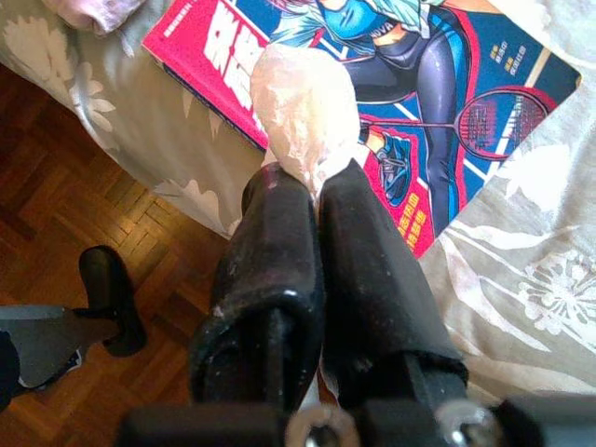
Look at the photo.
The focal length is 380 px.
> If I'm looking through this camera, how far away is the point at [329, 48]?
7.9 inches
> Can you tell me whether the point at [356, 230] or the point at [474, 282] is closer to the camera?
The point at [356, 230]
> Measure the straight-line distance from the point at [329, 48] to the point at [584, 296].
8.3 inches
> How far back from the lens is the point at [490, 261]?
8.9 inches
